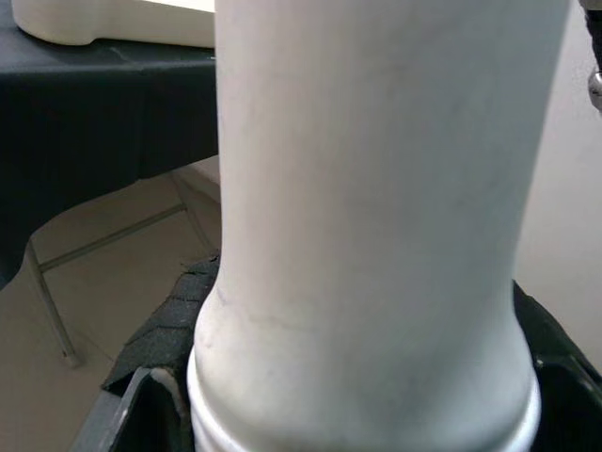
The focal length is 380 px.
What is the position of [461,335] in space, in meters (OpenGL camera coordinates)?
(0.026, -0.018, -0.062)

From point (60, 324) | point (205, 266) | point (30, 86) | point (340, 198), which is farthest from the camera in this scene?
point (60, 324)

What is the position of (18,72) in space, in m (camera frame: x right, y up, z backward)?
(-0.184, 0.098, -0.244)

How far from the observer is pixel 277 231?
0.061 metres

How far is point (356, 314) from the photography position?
5.9 cm

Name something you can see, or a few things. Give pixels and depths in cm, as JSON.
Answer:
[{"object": "leg", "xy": [376, 217], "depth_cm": 5.6}]

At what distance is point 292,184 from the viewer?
0.058 m

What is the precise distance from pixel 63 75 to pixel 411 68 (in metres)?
0.296

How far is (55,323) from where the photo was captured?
79.2cm

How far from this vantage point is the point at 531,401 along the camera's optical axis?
64 mm

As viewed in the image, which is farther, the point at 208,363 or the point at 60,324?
the point at 60,324

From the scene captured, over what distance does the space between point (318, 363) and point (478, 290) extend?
1.12 inches

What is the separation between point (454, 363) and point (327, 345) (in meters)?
0.021

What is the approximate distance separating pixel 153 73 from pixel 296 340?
0.321m

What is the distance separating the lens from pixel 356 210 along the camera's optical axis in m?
0.056

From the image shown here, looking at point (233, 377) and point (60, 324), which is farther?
point (60, 324)

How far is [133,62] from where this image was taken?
311mm

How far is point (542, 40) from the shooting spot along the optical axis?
0.171 feet
